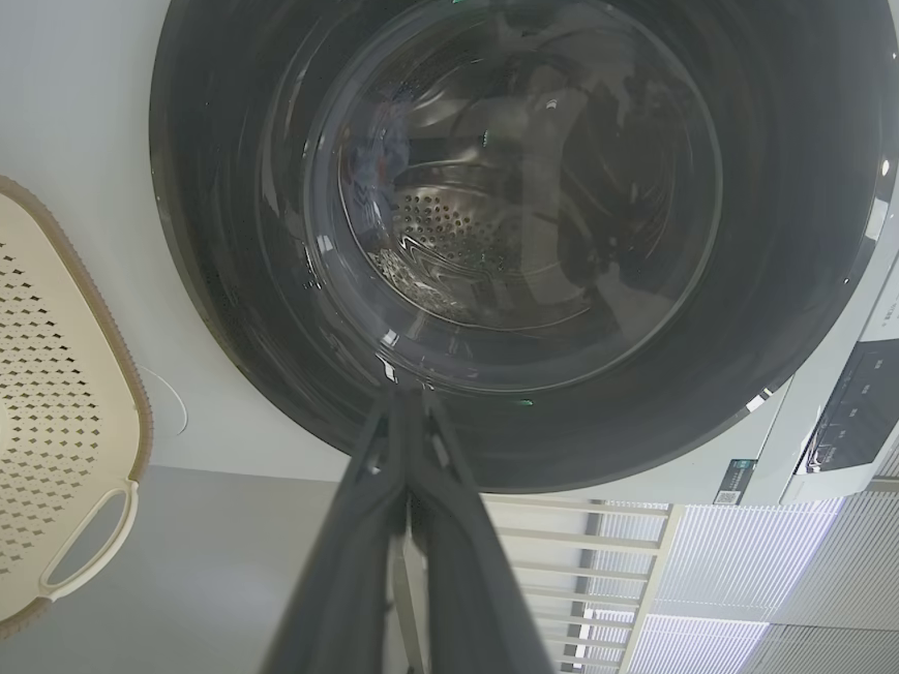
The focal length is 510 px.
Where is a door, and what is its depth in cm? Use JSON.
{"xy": [793, 161], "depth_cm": 27.0}
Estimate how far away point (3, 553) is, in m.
0.361
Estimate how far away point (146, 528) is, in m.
0.620
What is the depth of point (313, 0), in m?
0.268
